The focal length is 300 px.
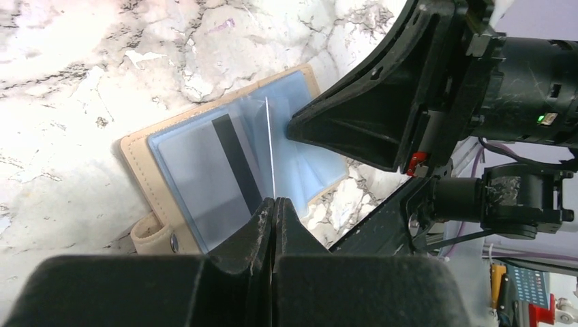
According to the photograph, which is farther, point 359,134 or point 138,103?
point 359,134

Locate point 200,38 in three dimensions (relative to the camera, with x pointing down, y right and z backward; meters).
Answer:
(-0.078, -0.055, -0.178)

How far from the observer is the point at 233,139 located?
7.37 inches

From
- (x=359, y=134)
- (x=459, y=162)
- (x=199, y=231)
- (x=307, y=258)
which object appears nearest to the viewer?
(x=307, y=258)

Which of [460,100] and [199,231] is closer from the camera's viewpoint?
[460,100]

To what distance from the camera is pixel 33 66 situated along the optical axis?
123 mm

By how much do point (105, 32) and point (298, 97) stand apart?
0.131 meters

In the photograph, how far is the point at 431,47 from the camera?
0.137m

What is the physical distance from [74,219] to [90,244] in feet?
0.047

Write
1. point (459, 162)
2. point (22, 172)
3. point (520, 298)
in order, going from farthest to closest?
point (520, 298), point (459, 162), point (22, 172)

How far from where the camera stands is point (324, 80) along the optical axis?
265mm

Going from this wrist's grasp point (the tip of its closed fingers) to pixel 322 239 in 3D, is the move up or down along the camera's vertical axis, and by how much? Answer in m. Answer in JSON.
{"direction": "down", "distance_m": 0.046}

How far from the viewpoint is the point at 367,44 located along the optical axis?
1.042 feet

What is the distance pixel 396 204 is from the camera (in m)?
0.368

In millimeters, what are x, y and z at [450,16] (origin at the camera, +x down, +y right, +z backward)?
(-65, 69, -127)

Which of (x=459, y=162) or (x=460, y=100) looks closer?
(x=460, y=100)

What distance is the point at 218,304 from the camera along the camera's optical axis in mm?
39

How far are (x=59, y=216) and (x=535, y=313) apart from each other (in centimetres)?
145.7

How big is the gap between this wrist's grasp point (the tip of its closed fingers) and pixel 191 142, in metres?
0.062

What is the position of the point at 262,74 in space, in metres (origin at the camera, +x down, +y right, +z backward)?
(-0.066, -0.021, -0.212)

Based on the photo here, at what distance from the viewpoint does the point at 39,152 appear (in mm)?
124

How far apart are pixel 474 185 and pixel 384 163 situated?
10.32 inches

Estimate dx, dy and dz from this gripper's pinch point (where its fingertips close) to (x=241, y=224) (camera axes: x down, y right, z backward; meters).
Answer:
(0.018, -0.025, -0.042)

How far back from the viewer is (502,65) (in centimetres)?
14.7

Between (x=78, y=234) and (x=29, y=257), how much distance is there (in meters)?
0.018

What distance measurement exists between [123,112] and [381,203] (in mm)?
284

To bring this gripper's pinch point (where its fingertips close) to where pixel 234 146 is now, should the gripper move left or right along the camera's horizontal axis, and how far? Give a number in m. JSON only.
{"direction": "left", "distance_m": 0.029}
